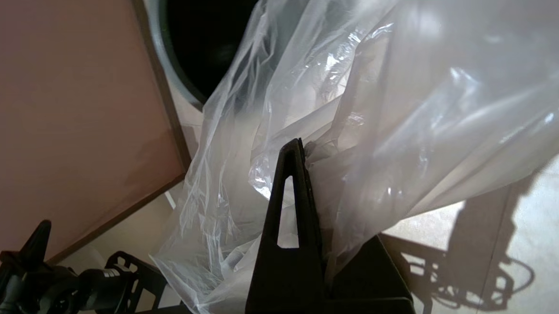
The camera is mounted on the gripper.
Q1. For this image, determine the depth of the spot at x=187, y=122. Use centimeters. Digits only.
A1. 101.6

Q2. What's the camera's distance to the spot at x=148, y=297 (centimeters)? Digits only.
A2. 68.3

Q3. Along the viewing direction, how far away is the spot at x=175, y=97 (centimeters)? Digits only.
A3. 99.0

Q4. Report the depth value at the spot at x=13, y=107. Use centimeters. Digits only.
A4. 67.7

Q5. How far off is the spot at x=437, y=231 from whoever took this picture (centimeters)? Digits only.
A5. 70.0

Q6. how far is the spot at x=175, y=97 from the spot at x=437, y=231 in real life
Use centimeters. Digits only.
A6. 83.1

Q7. The spot at x=60, y=179 to the spot at x=187, y=122, how far (centimeters)? Digits only.
A7. 38.5

